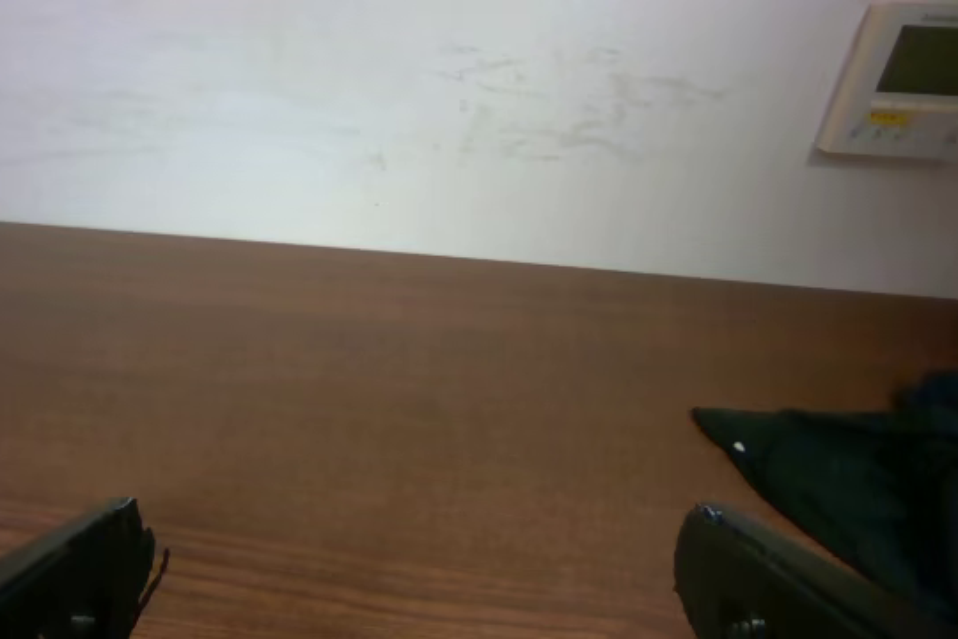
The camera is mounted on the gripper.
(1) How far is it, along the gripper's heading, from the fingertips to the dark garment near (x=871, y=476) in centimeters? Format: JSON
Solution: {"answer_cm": 20.6}
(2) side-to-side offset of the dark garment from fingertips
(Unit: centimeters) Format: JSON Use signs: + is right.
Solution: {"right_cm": 27.9}
